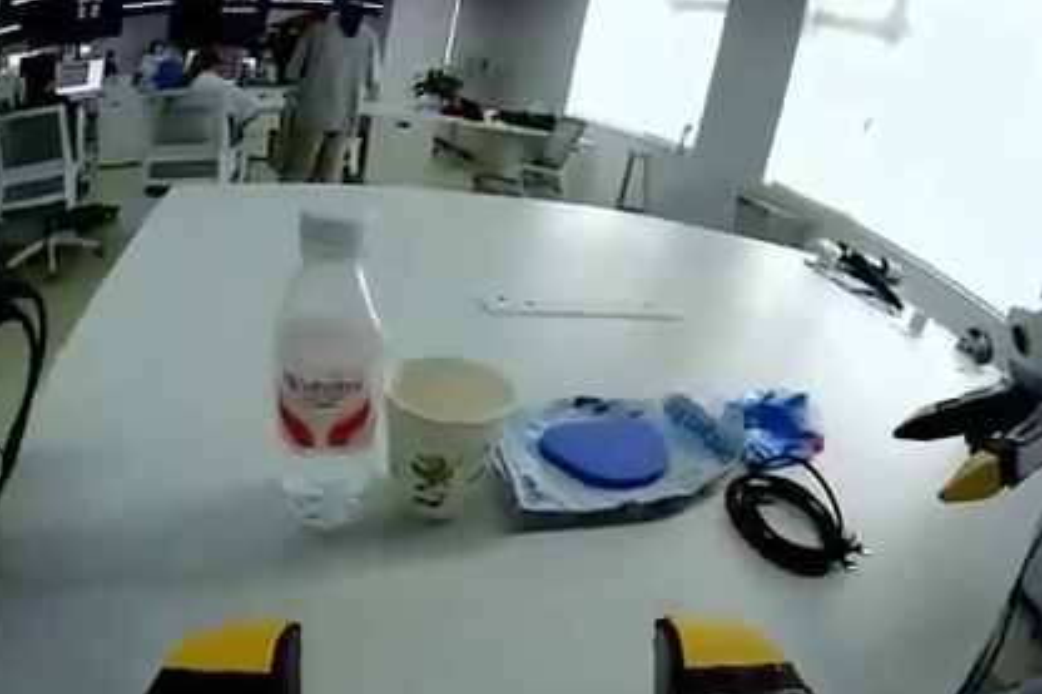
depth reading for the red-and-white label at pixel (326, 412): 24 cm
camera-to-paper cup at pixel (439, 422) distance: 27 cm
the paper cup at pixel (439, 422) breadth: 6 cm
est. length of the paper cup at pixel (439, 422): 9 cm
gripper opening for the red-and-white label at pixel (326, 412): 5 cm
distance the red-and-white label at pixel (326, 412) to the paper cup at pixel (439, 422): 6 cm
